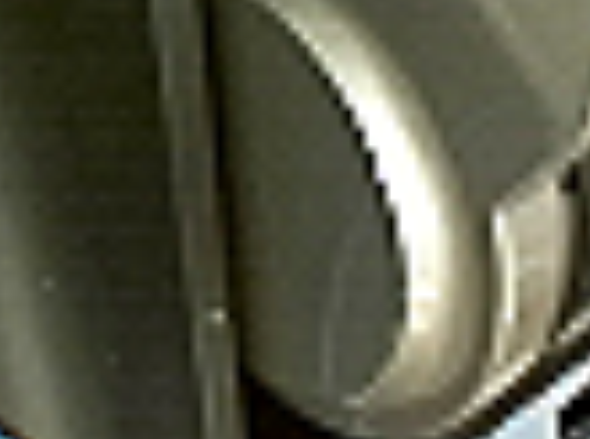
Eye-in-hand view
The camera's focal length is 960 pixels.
The range from the camera to the spot at column 80, row 144 is 19.3 cm.
The z-distance from the camera to the spot at column 144, row 16 is 17.1 cm.
In terms of distance to the camera, between the spot at column 155, row 433 and the spot at column 123, row 80 the larger belongs to the spot at column 155, row 433.
